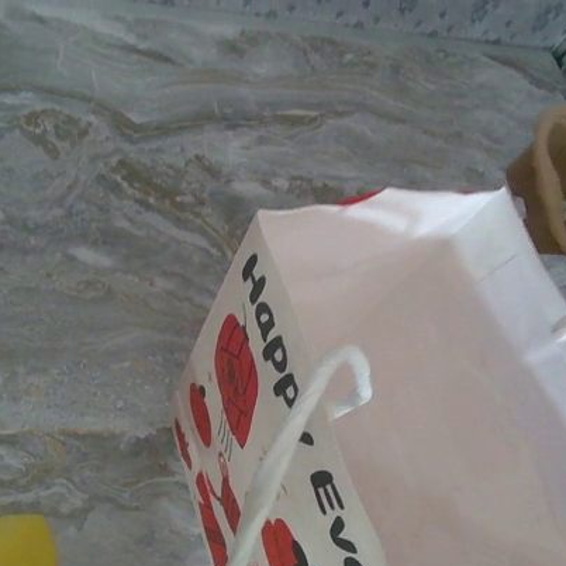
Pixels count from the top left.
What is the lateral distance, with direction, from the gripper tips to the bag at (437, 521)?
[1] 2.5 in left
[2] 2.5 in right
[2]
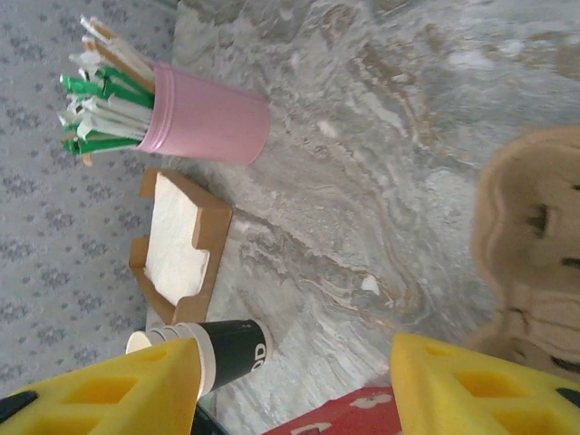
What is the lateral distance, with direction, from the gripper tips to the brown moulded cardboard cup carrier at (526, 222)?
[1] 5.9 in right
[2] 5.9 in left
[1]
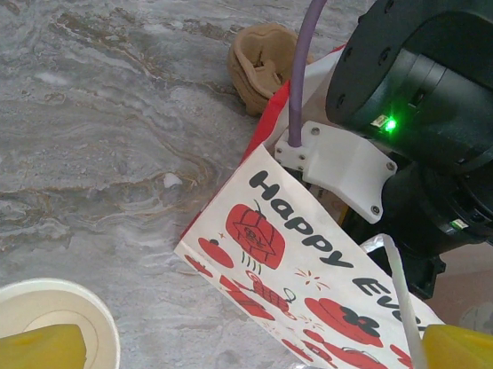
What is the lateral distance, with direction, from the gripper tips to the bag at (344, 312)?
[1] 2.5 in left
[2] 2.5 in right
[2]
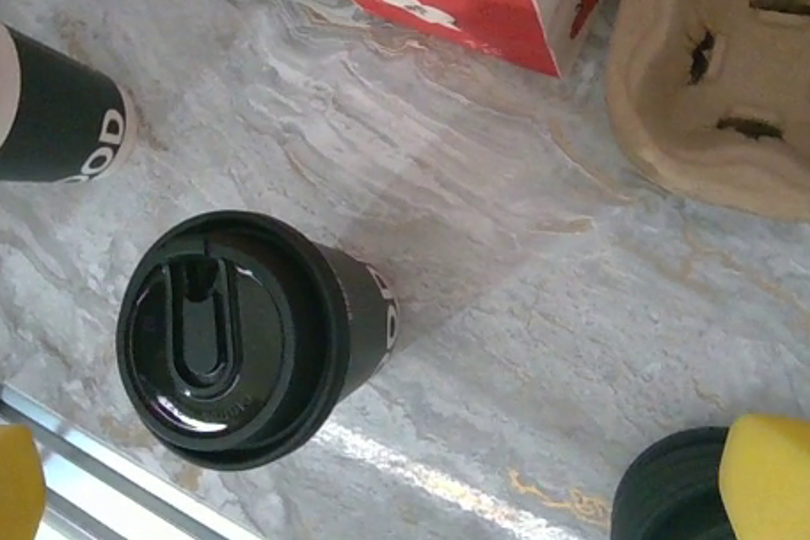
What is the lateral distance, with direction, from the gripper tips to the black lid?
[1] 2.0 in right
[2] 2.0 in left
[2]
